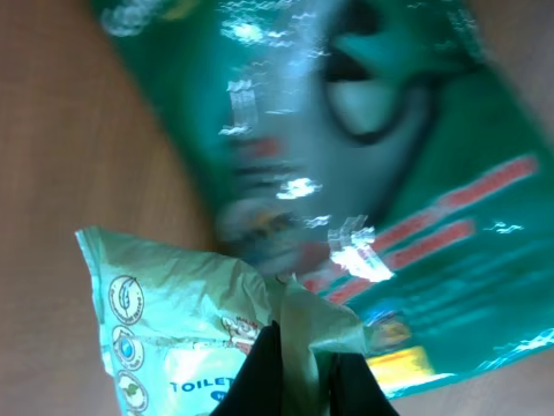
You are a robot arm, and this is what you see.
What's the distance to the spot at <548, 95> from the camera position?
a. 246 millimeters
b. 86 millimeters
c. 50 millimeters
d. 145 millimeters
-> d. 145 millimeters
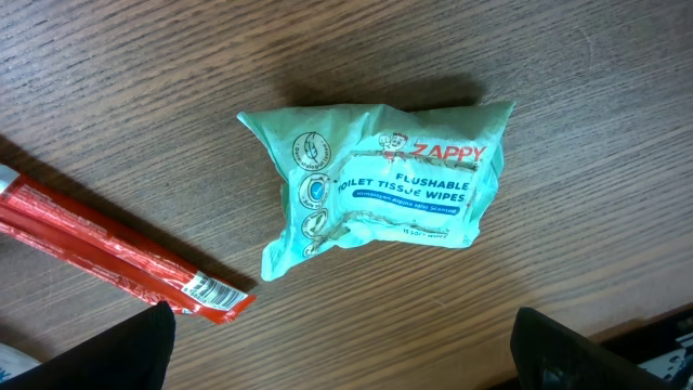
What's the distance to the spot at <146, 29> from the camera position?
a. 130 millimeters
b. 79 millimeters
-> a. 130 millimeters
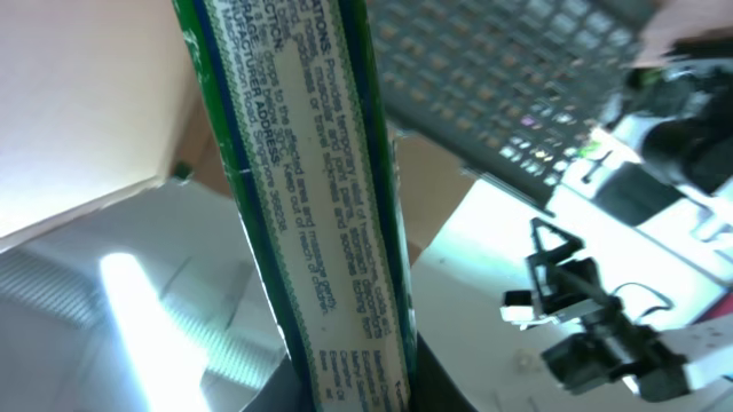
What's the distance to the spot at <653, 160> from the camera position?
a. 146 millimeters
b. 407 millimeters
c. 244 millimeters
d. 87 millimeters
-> b. 407 millimeters
